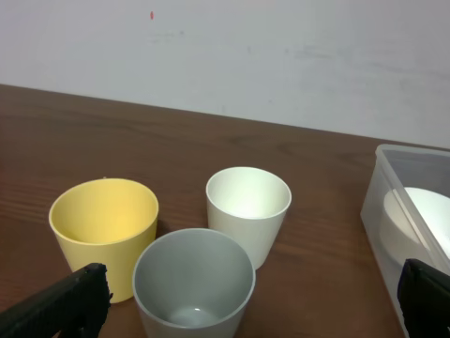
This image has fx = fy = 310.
the yellow cup at pixel 105,211 sideways distance from gripper: left: 127 mm
the yellow cup at pixel 105,211 approach depth from the fingertips: 154 mm
side offset from the fingertips to the grey cup at pixel 194,273: left: 42 mm
fingertips to the grey cup at pixel 194,273 along approach axis: 109 mm
